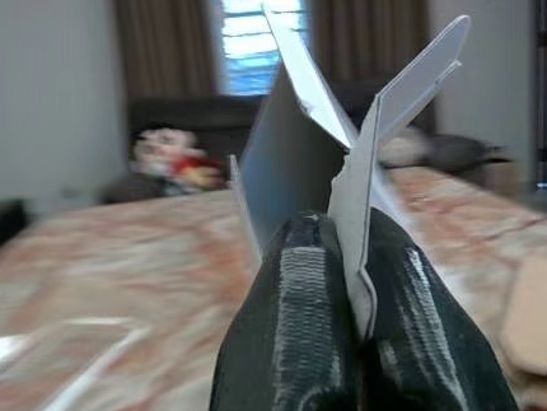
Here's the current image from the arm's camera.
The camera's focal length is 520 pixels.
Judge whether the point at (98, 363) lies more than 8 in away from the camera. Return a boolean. true
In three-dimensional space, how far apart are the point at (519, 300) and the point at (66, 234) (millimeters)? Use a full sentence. Between the point at (519, 300) and the point at (66, 234), the distance is 824 mm.
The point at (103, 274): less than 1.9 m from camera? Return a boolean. true
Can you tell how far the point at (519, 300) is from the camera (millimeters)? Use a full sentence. The point at (519, 300) sits 497 mm from the camera.
